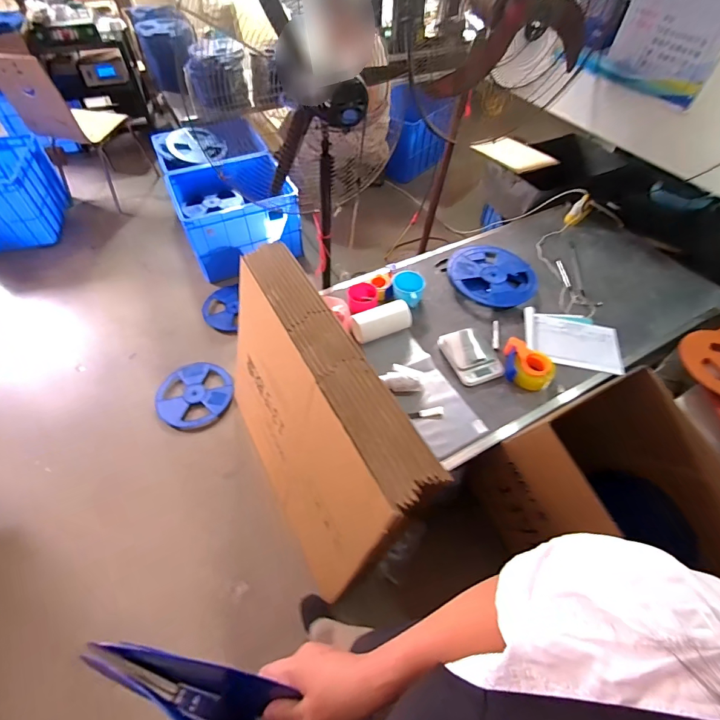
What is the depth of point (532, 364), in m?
1.17
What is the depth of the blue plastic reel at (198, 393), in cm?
168.9
